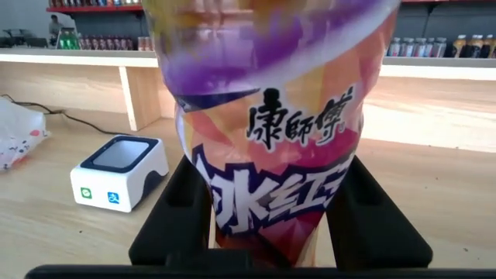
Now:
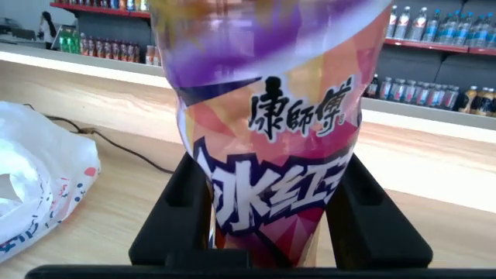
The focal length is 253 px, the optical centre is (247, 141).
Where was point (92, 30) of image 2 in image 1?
[88, 29]
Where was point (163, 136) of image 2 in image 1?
[115, 109]
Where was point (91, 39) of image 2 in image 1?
[88, 37]
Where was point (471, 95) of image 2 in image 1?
[459, 45]
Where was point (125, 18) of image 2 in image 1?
[115, 13]
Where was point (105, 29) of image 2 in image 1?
[99, 27]
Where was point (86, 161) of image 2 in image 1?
[32, 126]
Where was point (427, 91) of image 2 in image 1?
[412, 46]
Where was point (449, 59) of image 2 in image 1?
[436, 9]
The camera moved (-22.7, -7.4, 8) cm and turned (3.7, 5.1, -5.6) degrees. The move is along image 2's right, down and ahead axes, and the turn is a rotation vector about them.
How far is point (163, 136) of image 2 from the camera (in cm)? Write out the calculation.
Same point in image 1: (115, 109)
Lens distortion: small
Corrected for the turn = (115, 109) rotated by (-3.7, -5.1, 5.6) degrees = (89, 110)
Parallax in x = 89 − 163 = -74 px
Pixels from centre = 89 − 247 = -158 px
Depth = (focal length × move right − pixels from centre × move ahead) ÷ parallax = (253 × (-22.7) − (-158) × 8) ÷ (-74) = (-5743.1 − (-1264)) ÷ (-74) = -4479.1 ÷ (-74) = 60.5 cm
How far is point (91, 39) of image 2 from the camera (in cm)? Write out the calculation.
Same point in image 1: (88, 37)
Lens distortion: small
Corrected for the turn = (88, 37) rotated by (-3.7, -5.1, 5.6) degrees = (70, 34)
Parallax in x = 70 − 91 = -21 px
Pixels from centre = 70 − 247 = -177 px
Depth = (focal length × move right − pixels from centre × move ahead) ÷ parallax = (253 × (-22.7) − (-177) × 8) ÷ (-21) = (-5743.1 − (-1416)) ÷ (-21) = -4327.1 ÷ (-21) = 206.1 cm
